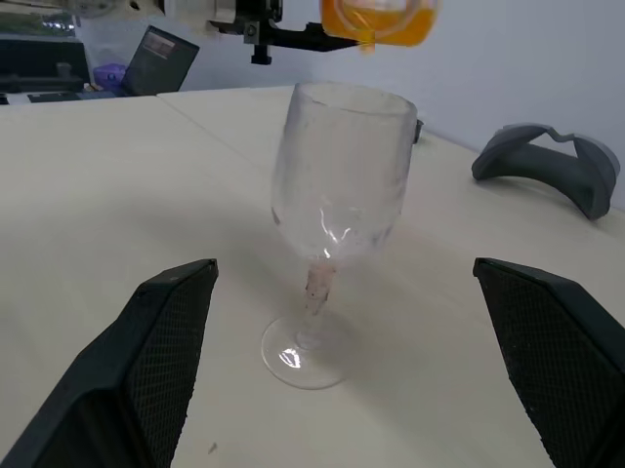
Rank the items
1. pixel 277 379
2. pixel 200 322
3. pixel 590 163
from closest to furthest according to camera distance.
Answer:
pixel 200 322 → pixel 277 379 → pixel 590 163

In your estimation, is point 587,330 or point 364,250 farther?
point 364,250

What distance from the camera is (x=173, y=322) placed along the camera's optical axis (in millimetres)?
72

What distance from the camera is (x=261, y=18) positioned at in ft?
0.85

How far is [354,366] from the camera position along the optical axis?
265mm

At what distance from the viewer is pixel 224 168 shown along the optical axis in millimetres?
493

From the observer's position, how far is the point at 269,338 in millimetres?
271

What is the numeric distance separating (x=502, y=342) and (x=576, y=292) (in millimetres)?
24

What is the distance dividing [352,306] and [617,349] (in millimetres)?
253

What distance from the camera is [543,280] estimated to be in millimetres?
77

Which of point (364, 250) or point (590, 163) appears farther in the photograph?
point (590, 163)

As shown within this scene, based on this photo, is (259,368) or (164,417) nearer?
(164,417)

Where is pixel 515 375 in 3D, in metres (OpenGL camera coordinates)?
(0.046, -0.032, -0.084)

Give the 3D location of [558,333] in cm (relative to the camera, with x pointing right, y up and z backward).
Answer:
(4.7, -1.9, -7.0)

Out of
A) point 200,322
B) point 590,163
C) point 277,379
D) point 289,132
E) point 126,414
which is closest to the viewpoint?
point 126,414

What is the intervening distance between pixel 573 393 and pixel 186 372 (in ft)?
0.24

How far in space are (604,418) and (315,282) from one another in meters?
0.16

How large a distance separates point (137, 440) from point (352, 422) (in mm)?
195

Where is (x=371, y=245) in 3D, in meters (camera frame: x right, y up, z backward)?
(0.033, -0.007, -0.193)

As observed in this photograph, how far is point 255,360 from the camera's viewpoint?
257 millimetres

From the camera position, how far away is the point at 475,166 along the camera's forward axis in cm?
55.3

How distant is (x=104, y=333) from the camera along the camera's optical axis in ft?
0.21

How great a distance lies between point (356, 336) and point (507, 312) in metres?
0.21
